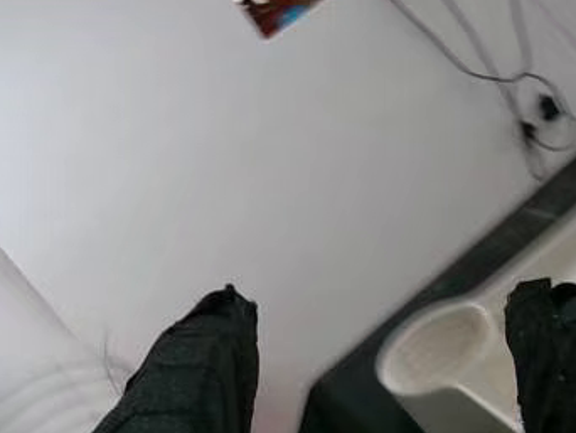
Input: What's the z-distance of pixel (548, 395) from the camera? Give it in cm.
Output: Along the camera's viewing axis, pixel (548, 395) is 8.6 cm out.
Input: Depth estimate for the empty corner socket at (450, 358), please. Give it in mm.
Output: Looking through the camera, the empty corner socket at (450, 358) is about 303 mm away.
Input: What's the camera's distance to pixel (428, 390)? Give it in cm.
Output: The camera sees pixel (428, 390) at a depth of 29.4 cm.
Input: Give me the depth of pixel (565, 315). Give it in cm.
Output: The distance between the lens and pixel (565, 315) is 8.6 cm.
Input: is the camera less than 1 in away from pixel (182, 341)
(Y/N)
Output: N
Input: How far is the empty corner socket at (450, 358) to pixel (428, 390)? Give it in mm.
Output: The estimated distance from pixel (428, 390) to the empty corner socket at (450, 358) is 19 mm.
